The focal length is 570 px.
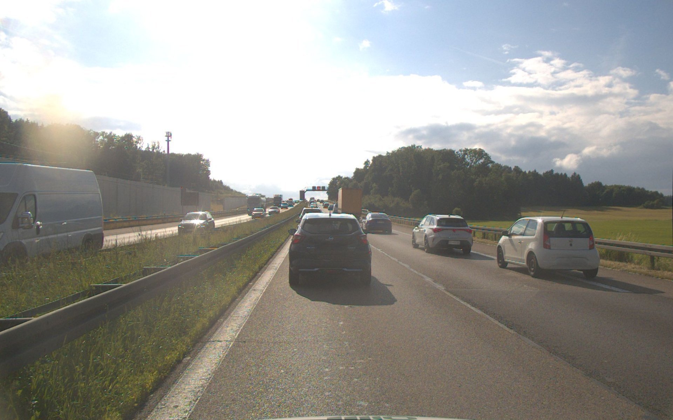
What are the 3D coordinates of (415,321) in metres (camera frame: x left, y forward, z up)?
(-1.03, 8.01, -1.55)

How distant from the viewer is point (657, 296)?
10897mm

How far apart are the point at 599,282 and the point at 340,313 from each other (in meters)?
7.68

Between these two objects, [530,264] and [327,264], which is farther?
[530,264]

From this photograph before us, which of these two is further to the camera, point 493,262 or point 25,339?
point 493,262

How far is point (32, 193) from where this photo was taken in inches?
573

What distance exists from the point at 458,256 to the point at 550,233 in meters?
6.80

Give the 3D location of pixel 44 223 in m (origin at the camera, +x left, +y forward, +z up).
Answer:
(7.30, 13.88, -0.39)

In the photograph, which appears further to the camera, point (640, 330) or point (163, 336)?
point (640, 330)

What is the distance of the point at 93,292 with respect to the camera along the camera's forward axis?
240 inches

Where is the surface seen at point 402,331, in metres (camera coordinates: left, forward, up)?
(-0.79, 7.34, -1.55)

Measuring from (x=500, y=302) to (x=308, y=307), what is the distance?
3315 millimetres

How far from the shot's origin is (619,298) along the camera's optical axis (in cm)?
1055

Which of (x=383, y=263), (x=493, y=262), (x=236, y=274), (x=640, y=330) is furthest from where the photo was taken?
(x=493, y=262)

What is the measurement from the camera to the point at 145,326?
6.00 m

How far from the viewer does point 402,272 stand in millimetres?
14395

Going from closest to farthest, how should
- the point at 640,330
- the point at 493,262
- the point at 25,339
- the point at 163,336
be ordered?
1. the point at 25,339
2. the point at 163,336
3. the point at 640,330
4. the point at 493,262

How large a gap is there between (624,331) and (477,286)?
4.50 meters

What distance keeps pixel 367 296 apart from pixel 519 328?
10.7 feet

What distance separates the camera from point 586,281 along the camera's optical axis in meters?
13.3

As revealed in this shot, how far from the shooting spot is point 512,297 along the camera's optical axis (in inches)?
410

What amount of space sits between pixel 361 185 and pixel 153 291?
63.9 metres

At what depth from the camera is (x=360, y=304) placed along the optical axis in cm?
948
